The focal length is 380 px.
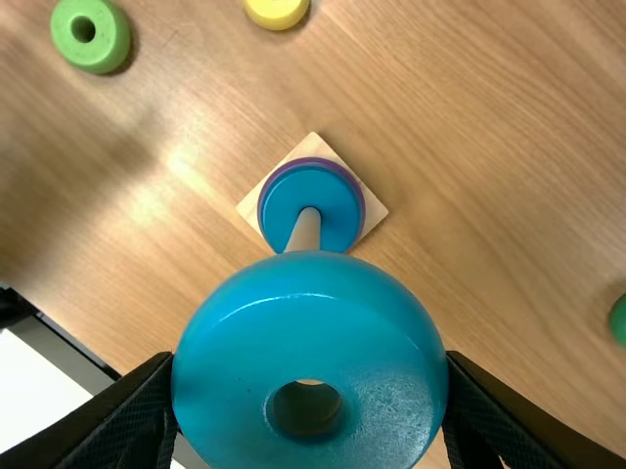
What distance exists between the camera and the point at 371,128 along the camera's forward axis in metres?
0.292

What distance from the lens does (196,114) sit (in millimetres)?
293

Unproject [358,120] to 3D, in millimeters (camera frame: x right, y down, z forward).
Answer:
(40, -89, 292)

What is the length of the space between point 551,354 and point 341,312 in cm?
33.6

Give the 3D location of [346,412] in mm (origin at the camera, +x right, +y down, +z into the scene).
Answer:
(9, 38, 82)

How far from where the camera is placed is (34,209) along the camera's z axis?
12.24 inches

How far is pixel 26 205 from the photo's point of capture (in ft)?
1.018

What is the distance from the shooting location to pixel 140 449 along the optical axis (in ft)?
0.262

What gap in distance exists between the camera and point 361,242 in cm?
31.0

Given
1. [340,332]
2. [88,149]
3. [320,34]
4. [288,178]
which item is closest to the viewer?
[340,332]

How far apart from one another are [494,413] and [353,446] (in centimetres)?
3.1

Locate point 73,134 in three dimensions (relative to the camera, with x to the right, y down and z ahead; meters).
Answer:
(-0.185, -0.081, 0.299)

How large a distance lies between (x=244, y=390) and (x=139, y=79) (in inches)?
11.20

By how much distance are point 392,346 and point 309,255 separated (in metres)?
0.026

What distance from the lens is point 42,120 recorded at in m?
0.297

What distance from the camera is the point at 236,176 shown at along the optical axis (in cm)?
30.2

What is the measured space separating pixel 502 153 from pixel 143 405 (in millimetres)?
302

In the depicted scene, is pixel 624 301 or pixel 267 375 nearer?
pixel 267 375

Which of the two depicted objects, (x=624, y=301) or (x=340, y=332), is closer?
(x=340, y=332)

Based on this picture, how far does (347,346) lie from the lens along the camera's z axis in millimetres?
75

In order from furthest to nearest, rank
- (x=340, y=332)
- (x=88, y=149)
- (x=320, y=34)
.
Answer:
1. (x=88, y=149)
2. (x=320, y=34)
3. (x=340, y=332)

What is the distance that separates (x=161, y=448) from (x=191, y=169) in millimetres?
248

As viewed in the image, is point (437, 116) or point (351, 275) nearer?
point (351, 275)
